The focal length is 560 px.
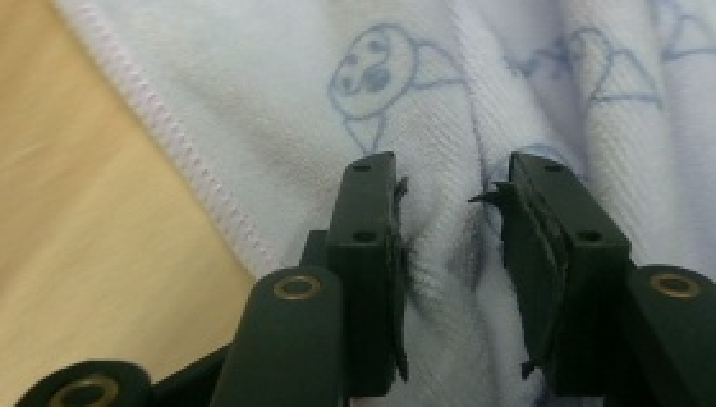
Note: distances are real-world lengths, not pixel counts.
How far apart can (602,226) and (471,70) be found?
0.048m

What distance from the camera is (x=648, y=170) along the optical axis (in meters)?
0.095

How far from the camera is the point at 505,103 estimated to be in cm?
11.0

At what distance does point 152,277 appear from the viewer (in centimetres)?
11.1

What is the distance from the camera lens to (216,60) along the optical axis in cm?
11.4

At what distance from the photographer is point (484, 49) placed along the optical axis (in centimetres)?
11.4

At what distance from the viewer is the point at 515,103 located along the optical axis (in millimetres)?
110

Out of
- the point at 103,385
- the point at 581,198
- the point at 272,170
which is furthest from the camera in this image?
the point at 272,170

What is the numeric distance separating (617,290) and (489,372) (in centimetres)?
2.8

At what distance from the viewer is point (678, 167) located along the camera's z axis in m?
0.105

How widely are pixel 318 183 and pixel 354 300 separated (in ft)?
0.110

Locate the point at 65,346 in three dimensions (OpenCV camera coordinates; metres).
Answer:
(-0.054, 0.027, 0.108)

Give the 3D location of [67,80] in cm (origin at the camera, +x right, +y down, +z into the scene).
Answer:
(-6.2, -2.6, 12.5)

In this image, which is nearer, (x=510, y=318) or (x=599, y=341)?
(x=599, y=341)

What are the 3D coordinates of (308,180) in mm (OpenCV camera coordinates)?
(-9, -4, 107)

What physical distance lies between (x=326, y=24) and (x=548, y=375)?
8.3 cm

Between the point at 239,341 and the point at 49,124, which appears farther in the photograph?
the point at 49,124

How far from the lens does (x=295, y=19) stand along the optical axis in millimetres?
121

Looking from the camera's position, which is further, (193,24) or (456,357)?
(193,24)

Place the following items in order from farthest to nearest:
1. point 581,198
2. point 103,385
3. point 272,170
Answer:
point 272,170 → point 581,198 → point 103,385

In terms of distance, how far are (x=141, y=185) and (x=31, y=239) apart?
23 millimetres

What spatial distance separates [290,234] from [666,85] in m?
0.083

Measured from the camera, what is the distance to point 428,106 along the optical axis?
0.351ft
